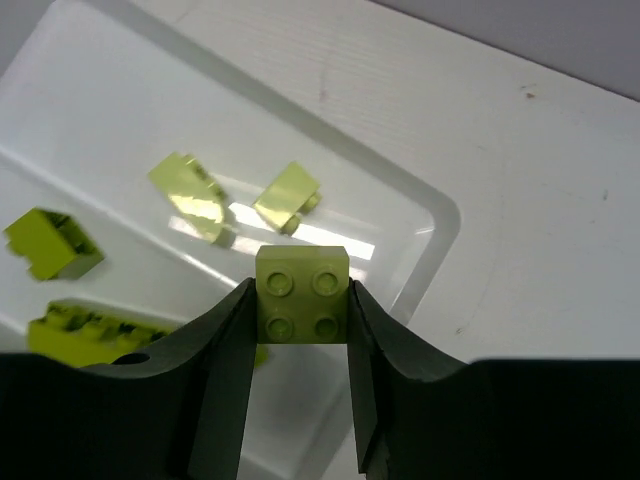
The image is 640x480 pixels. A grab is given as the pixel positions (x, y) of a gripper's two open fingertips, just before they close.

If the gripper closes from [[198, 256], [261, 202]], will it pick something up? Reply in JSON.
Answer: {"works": false, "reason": "blocked"}

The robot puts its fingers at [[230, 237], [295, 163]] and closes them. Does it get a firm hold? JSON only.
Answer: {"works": false, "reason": "finger_hits_object"}

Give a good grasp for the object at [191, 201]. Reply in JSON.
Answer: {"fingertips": [[173, 228], [235, 173]]}

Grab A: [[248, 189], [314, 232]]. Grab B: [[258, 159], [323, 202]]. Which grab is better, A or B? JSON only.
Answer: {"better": "A", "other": "blocked"}

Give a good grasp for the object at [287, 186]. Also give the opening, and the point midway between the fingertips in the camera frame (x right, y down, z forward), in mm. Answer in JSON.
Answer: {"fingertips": [[252, 247], [319, 160]], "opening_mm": 63, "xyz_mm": [-19, -24, 222]}

